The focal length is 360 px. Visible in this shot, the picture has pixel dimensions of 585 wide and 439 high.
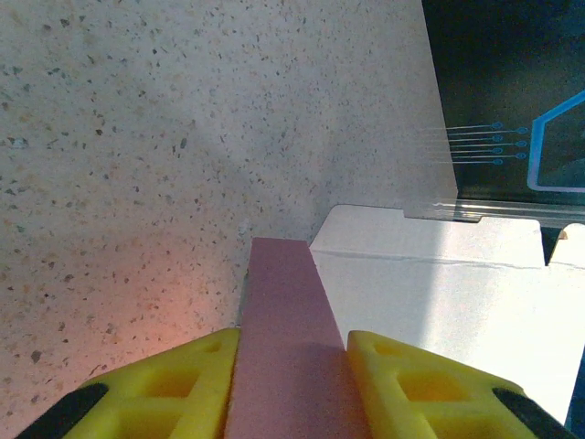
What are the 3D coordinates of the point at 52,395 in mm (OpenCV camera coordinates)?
(-91, 67, 133)

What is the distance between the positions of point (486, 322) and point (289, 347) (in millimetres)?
150

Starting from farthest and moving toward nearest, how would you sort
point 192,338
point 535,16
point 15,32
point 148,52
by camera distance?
point 535,16 > point 192,338 > point 148,52 > point 15,32

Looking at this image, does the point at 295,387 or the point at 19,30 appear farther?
the point at 19,30

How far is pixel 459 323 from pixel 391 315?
35 millimetres

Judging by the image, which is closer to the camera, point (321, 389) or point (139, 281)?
point (321, 389)

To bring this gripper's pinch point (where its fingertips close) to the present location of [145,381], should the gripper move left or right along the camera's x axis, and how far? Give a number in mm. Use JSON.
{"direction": "left", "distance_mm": 29}

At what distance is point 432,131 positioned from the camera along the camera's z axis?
58.9 cm

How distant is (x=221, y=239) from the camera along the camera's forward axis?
20.1 centimetres

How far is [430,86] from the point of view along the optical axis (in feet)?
1.809

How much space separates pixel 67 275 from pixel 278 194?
138 millimetres

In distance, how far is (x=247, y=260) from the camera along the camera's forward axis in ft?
0.726

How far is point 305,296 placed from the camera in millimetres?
108

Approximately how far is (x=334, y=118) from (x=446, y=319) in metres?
0.182

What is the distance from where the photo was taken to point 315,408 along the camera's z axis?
64 millimetres

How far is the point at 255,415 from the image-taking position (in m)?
0.061

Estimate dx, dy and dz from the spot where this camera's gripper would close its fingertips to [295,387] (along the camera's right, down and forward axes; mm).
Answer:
(-1, -2, -25)

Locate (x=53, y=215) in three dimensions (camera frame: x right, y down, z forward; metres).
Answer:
(-0.087, -0.001, 0.128)

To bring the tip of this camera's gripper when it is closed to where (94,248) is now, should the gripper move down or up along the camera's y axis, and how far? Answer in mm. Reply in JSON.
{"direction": "up", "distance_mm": 23}

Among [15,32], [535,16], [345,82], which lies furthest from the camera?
[535,16]

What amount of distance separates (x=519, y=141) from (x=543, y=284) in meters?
0.572

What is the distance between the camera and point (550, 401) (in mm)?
192

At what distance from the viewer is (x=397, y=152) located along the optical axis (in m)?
0.445

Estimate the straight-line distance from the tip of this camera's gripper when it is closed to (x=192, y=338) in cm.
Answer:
11.4

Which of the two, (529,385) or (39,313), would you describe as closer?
(39,313)

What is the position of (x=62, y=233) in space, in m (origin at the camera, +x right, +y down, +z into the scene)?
(-0.085, 0.005, 0.131)

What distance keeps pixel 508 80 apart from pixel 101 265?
61.6cm
